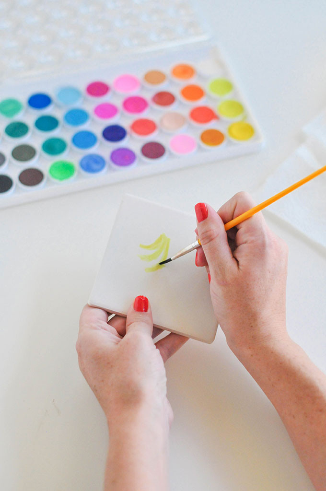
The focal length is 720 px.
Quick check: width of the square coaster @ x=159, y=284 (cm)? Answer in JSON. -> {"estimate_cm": 10.4}
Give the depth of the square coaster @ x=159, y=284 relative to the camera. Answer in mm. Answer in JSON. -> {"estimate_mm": 596}
